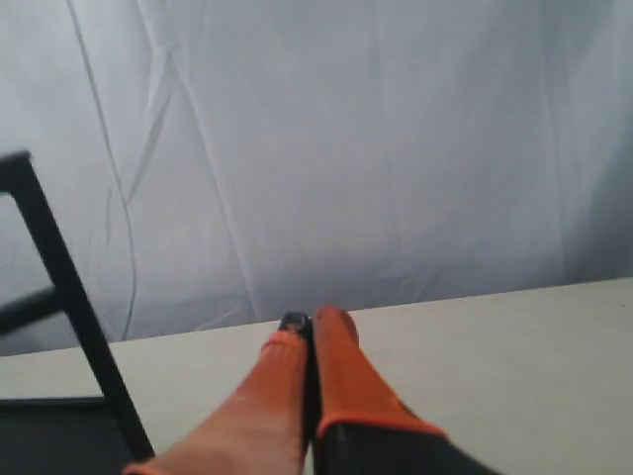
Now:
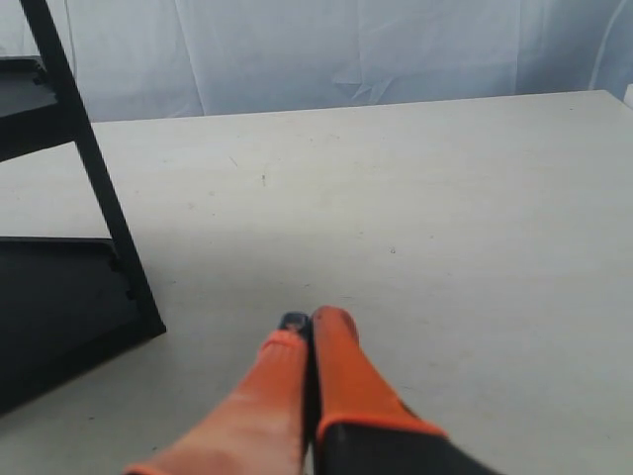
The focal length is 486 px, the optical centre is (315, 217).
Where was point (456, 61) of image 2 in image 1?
[497, 255]
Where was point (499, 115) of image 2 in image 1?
[552, 322]
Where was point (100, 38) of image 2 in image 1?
[158, 254]
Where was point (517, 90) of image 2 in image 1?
[563, 281]
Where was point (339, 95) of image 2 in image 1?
[384, 288]
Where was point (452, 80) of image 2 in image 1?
[495, 271]
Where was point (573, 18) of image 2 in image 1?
[609, 212]
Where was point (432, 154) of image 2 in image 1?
[492, 384]
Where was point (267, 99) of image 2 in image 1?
[314, 296]
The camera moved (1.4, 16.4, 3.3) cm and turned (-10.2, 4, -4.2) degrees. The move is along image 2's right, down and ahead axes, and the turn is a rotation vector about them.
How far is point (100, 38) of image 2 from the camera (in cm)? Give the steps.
In image 1: (158, 254)
Lens distortion: small
Corrected for the turn = (158, 254) rotated by (10.2, -4, 4.2) degrees = (120, 154)
Parallax in y = 154 − 38 = 116 px
Pixels from centre = 154 − 217 = -63 px
Depth = (focal length × move down − pixels from centre × move ahead) / parallax = (486 × 16.4 − (-63) × 3.3) / 116 = (7970.4 − (-207.9)) / 116 = 8178.3 / 116 = 70.5 cm
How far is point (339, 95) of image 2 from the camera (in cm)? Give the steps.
In image 1: (384, 288)
Lens distortion: small
Corrected for the turn = (384, 288) rotated by (10.2, -4, 4.2) degrees = (347, 204)
Parallax in y = 204 − 95 = 109 px
Pixels from centre = 204 − 217 = -13 px
Depth = (focal length × move down − pixels from centre × move ahead) / parallax = (486 × 16.4 − (-13) × 3.3) / 109 = (7970.4 − (-42.9)) / 109 = 8013.3 / 109 = 73.5 cm
